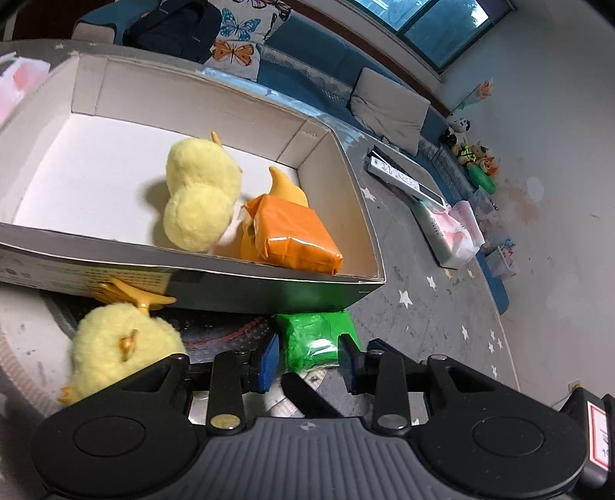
Distance of pixel 145,269 from the lens in m? 0.110m
Quick one: depth of pixel 340,292 in m? 0.188m
Between pixel 104,373 and pixel 513,337, which is nearer the lens? pixel 104,373
Which object lies further away from the lens, pixel 178,236 or pixel 112,275? pixel 178,236
Give me the depth of pixel 456,64. Use m. 2.052m
